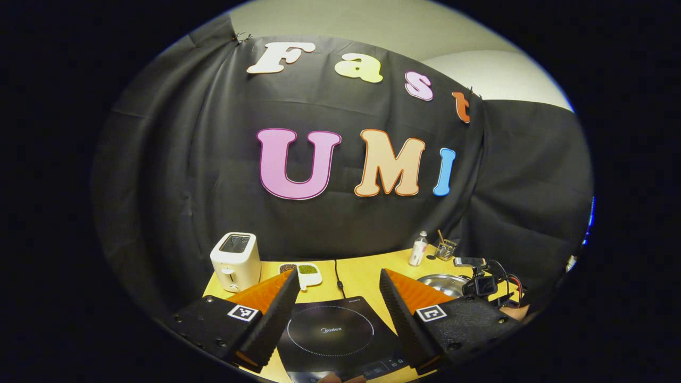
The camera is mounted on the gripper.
Compute the depth of the point at 429,256 in camera coordinates. In millimetres, please. 744 millimetres
Less than 600 millimetres between the lens and the point at 408,246? no
Work out how far the point at 352,136 is from the camera's viewpoint. In millimetres, please. 621 millimetres
Tell me the distance from the camera to the point at 354,95. In millimetres, please. 581 millimetres
How far does the camera sit from the point at 321,174 (millimetres)? 625 millimetres
What's the distance from my viewpoint to the point at 441,150 (millimetres)? 746 millimetres
please estimate depth for the point at 418,268
In millimetres, please. 636 millimetres
Find the distance between the point at 321,174 and the point at 354,95. In millimetres, please. 397 millimetres
